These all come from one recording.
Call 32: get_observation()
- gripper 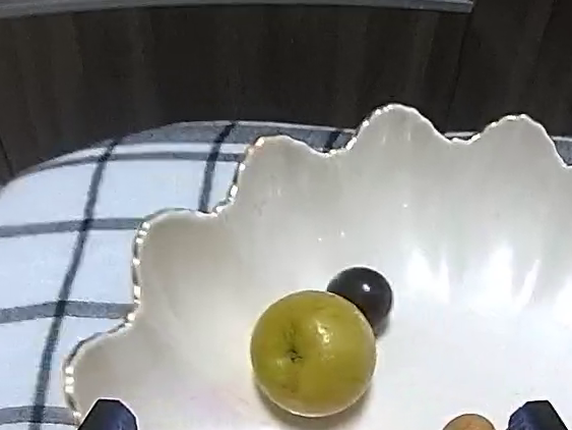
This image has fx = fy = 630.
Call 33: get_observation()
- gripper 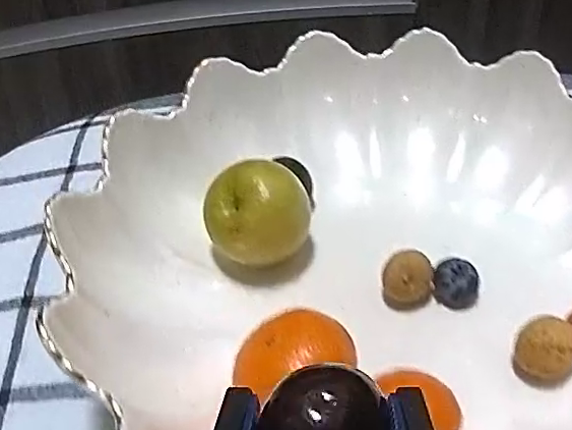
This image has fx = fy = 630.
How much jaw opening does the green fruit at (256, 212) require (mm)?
Probably around 48 mm.
